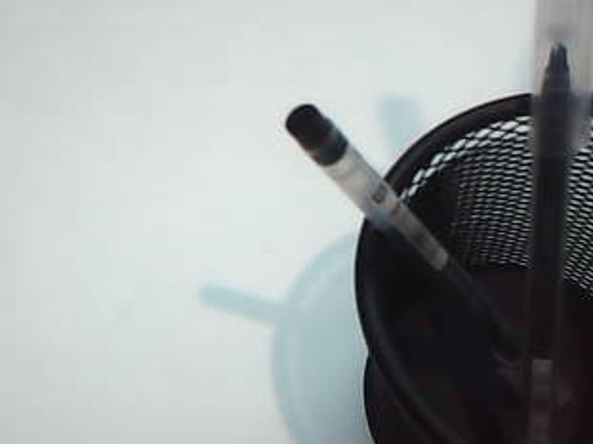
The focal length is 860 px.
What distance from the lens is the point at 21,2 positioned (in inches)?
13.55

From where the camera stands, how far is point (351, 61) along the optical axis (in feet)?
1.059

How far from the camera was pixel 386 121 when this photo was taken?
31.1 centimetres

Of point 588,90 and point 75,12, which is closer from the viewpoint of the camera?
point 588,90

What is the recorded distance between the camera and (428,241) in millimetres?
185

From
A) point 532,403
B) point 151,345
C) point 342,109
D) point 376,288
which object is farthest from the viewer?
point 342,109

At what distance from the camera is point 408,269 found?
0.196 m

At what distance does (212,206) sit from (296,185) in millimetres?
30

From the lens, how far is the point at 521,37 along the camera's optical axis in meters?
0.322

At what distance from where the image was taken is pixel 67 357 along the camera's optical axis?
0.917ft

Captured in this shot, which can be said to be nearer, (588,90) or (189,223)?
(588,90)

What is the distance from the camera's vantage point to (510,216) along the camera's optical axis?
240mm

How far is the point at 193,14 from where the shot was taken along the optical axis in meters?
0.336

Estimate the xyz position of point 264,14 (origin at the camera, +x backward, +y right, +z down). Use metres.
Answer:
(-0.334, -0.012, -0.081)

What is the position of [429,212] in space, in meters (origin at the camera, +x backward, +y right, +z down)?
(-0.213, 0.032, -0.002)

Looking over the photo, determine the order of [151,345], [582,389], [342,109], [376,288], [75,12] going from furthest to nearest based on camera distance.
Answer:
[75,12] → [342,109] → [151,345] → [582,389] → [376,288]

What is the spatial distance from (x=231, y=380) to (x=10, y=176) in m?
0.113

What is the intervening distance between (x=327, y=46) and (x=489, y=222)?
0.115 meters

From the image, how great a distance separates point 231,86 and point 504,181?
0.132 m

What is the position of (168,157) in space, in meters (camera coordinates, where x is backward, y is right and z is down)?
(-0.309, -0.046, -0.023)

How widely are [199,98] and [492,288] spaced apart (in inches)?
4.95

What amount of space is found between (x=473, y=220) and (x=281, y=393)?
82 millimetres

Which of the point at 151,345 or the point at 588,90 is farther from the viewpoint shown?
the point at 151,345
